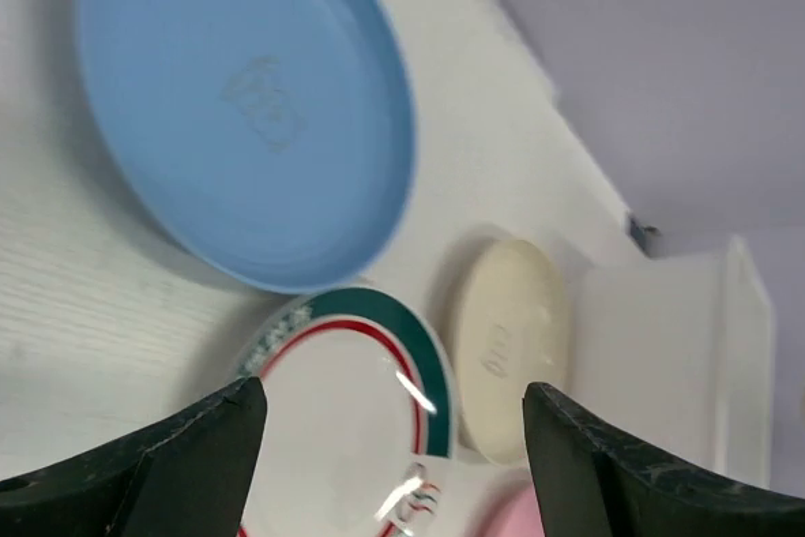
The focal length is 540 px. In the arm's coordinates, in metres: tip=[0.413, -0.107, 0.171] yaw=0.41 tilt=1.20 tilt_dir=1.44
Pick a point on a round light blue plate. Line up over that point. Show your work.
Round light blue plate: at (252, 116)
Going straight down, the gripper lands at: (139, 377)
Offset right in the picture ≈ 0.051 m
Offset up in the picture ≈ 0.136 m
Picture right, in the arm's axes = (cos(yaw), sin(yaw)) = (cos(0.41), sin(0.41)) = (0.917, 0.399)
Picture up, in the arm's axes = (-sin(yaw), cos(yaw)) = (-0.399, 0.917)
Move = offset right · picture right + offset up · picture up = 0.051 · (0.917, 0.399) + 0.136 · (-0.399, 0.917) = (-0.007, 0.145) m
New position = tip + move = (0.413, -0.107) + (-0.007, 0.145) = (0.406, 0.038) m
Distance to move = √((-0.007)² + 0.145²) = 0.145 m
Lined up before the move (within 0.02 m)? 0.145 ≥ 0.02, so no
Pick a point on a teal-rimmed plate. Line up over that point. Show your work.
Teal-rimmed plate: at (346, 491)
Going straight down, the gripper lands at: (139, 377)
Offset right in the picture ≈ 0.133 m
Offset up in the picture ≈ -0.076 m
Picture right, in the arm's axes = (cos(yaw), sin(yaw)) = (cos(0.41), sin(0.41)) = (0.917, 0.399)
Picture up, in the arm's axes = (-sin(yaw), cos(yaw)) = (-0.399, 0.917)
Move = offset right · picture right + offset up · picture up = 0.133 · (0.917, 0.399) + (-0.076) · (-0.399, 0.917) = (0.152, -0.017) m
New position = tip + move = (0.413, -0.107) + (0.152, -0.017) = (0.565, -0.124) m
Distance to move = √(0.152² + (-0.017)²) = 0.153 m
Lined up before the move (within 0.02 m)? 0.153 ≥ 0.02, so no
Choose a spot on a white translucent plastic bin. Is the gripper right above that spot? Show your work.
White translucent plastic bin: at (673, 341)
Going straight down, the gripper lands at: (139, 377)
Offset right in the picture ≈ 0.416 m
Offset up in the picture ≈ 0.023 m
Picture right, in the arm's axes = (cos(yaw), sin(yaw)) = (cos(0.41), sin(0.41)) = (0.917, 0.399)
Picture up, in the arm's axes = (-sin(yaw), cos(yaw)) = (-0.399, 0.917)
Move = offset right · picture right + offset up · picture up = 0.416 · (0.917, 0.399) + 0.023 · (-0.399, 0.917) = (0.372, 0.187) m
New position = tip + move = (0.413, -0.107) + (0.372, 0.187) = (0.785, 0.080) m
Distance to move = √(0.372² + 0.187²) = 0.416 m
Lined up (within 0.02 m)? 0.416 ≥ 0.02, so no
